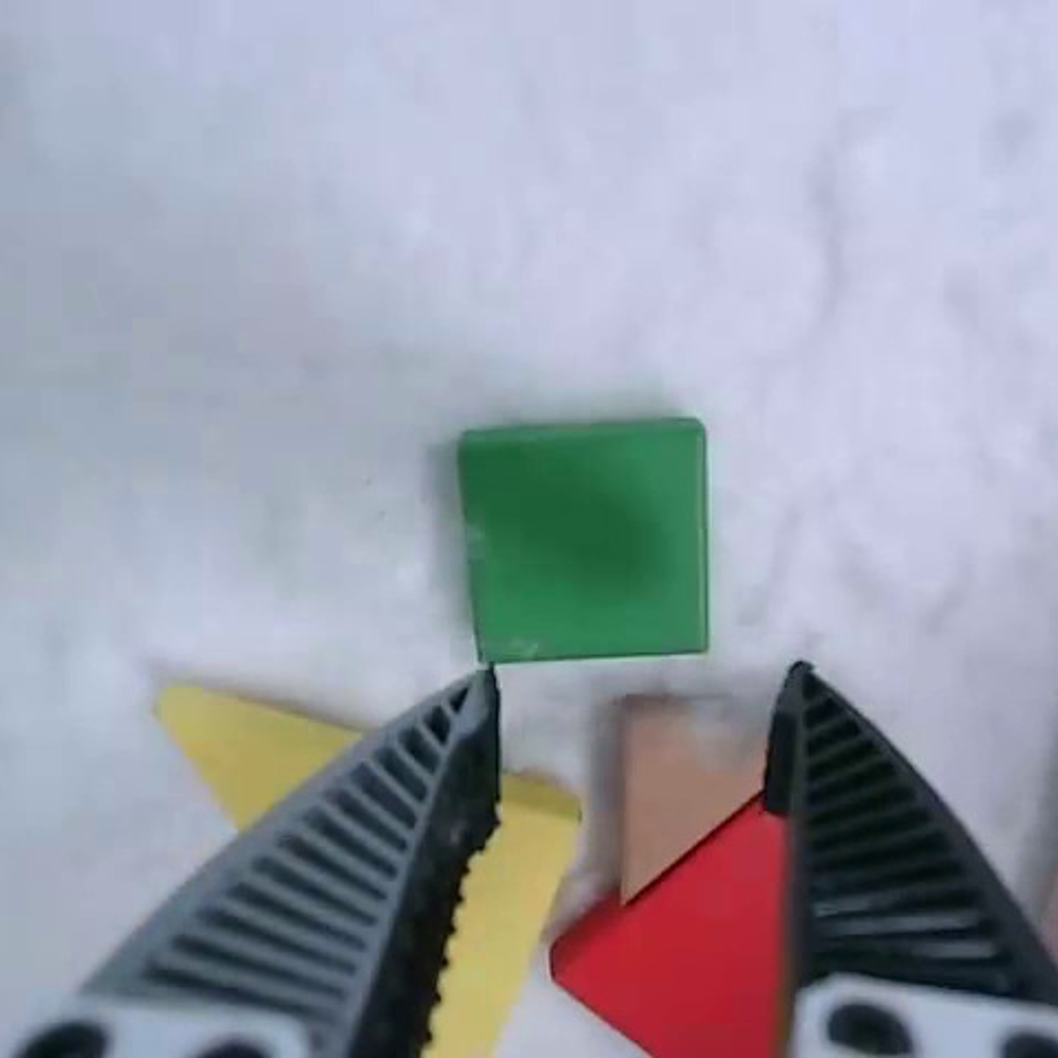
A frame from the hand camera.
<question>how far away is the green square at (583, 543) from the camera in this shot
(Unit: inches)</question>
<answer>around 5.8 inches</answer>
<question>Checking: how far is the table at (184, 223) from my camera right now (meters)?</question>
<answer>around 0.141 meters</answer>
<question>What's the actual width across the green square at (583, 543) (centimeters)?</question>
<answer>around 3.6 centimeters</answer>
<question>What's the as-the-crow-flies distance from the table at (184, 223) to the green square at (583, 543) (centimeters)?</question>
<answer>around 7.3 centimeters</answer>
